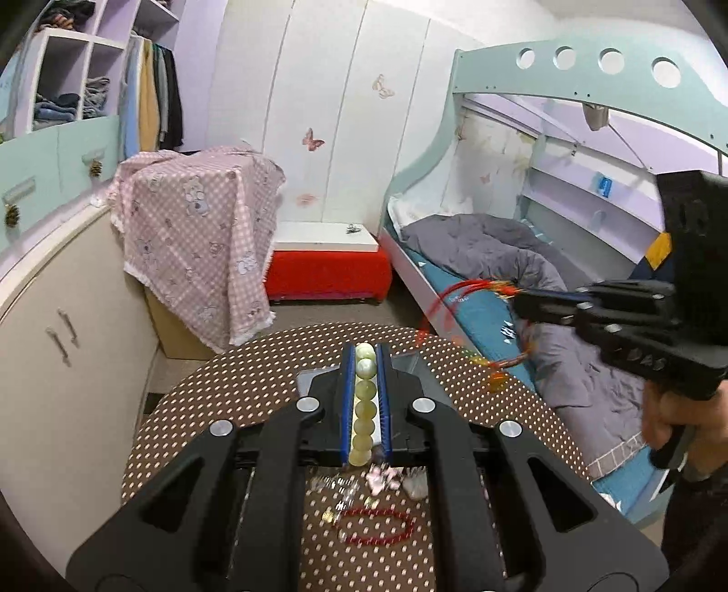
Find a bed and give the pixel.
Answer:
(523, 283)

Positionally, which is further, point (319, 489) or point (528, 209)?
point (528, 209)

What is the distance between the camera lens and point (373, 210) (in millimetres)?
1731

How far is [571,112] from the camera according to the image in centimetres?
133.6

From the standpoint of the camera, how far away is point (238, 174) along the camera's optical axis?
752mm

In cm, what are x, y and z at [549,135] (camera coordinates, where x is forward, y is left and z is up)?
(158.8, -140.9, 112.1)

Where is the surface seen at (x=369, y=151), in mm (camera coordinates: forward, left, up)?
(1516, -24, 755)

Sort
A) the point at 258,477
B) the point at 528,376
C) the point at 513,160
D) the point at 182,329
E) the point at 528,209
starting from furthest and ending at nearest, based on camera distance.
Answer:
the point at 528,209 → the point at 513,160 → the point at 182,329 → the point at 528,376 → the point at 258,477

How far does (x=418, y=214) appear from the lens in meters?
1.650

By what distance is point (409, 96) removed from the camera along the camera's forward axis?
4.514 ft

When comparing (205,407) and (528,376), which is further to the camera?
(528,376)

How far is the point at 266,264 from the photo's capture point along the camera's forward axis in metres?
1.298

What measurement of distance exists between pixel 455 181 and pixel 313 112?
1.018 m

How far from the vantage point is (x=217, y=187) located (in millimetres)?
750

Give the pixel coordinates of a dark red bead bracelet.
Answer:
[374, 526]

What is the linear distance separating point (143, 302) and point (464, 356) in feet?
3.728

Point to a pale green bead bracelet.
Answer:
[365, 405]

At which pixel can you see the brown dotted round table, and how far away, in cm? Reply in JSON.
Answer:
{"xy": [228, 387], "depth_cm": 29.7}

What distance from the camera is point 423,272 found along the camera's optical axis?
4.272ft

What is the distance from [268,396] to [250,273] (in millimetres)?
634

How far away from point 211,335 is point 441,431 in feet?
3.609
